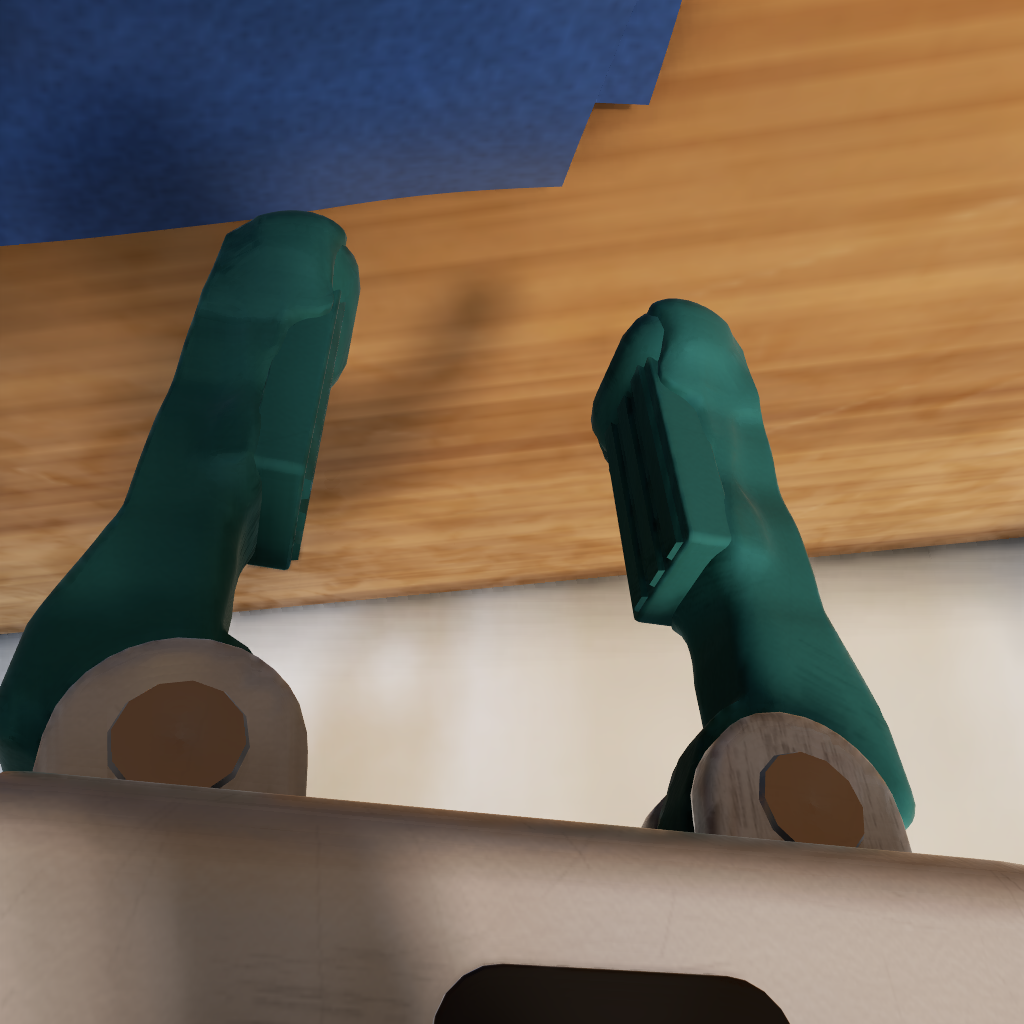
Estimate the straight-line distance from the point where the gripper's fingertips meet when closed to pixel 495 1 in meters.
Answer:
0.049

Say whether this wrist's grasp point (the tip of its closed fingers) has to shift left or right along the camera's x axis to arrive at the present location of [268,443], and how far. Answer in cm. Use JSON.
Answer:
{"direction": "left", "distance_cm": 1.9}

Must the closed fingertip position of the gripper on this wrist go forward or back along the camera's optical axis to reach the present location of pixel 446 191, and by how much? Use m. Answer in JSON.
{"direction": "forward", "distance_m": 0.051}

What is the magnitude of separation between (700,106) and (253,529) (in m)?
0.123

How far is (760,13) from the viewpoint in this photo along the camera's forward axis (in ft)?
0.482

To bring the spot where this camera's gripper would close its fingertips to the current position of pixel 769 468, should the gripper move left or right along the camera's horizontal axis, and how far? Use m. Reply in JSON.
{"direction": "right", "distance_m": 0.034}

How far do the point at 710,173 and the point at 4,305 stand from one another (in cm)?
16.2

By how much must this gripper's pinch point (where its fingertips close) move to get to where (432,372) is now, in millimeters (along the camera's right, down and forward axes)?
(-19, -16, 135)

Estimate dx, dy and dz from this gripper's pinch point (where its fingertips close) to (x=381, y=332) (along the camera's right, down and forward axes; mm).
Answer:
(-30, -23, 113)

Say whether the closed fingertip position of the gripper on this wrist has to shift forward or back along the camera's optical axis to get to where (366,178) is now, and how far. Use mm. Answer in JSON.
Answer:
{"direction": "forward", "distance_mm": 43}

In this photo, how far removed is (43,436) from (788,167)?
0.226 m

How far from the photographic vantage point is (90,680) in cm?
6.5

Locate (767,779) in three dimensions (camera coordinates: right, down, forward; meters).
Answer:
(0.021, 0.022, 0.075)

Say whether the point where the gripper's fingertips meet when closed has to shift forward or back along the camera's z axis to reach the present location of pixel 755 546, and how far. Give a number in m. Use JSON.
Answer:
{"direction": "back", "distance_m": 0.025}

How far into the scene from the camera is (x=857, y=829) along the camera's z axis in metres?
0.074

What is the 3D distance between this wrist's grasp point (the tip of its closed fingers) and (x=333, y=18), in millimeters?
53

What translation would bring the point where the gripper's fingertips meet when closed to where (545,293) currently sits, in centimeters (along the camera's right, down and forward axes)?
(1.2, -3.0, 10.1)

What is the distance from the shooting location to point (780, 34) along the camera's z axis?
0.151 meters

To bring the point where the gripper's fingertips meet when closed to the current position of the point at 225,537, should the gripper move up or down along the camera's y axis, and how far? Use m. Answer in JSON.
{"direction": "down", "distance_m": 0.026}

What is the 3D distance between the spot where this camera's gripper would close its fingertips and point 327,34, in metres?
0.053
